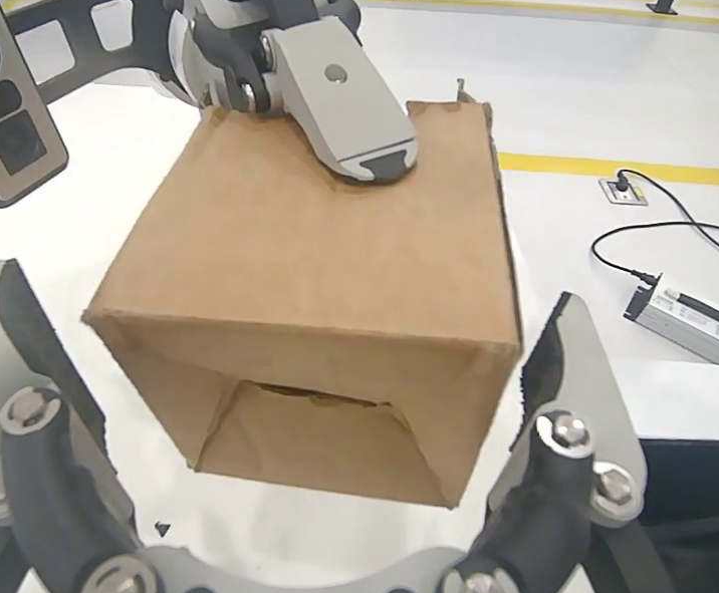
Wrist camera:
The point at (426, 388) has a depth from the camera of 94 mm.
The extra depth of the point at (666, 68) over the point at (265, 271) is 2143 mm.
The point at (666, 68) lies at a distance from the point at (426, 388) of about 2762 mm.
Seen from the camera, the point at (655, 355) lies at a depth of 1171 mm.
